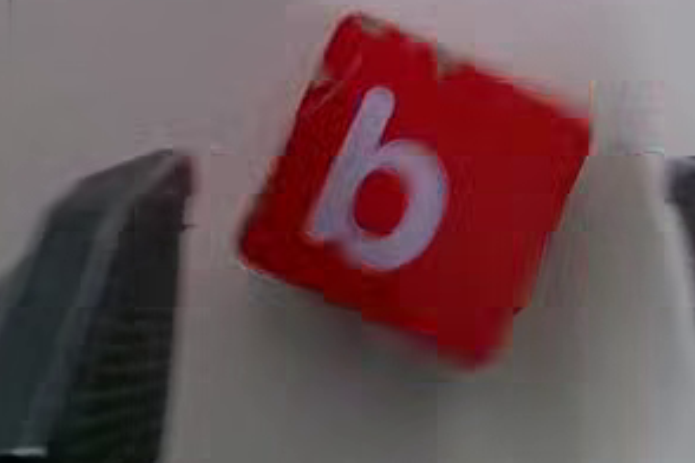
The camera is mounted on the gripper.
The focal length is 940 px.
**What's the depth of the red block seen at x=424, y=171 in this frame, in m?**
Approximately 0.098 m.

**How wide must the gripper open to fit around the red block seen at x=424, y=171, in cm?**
About 2.9 cm.

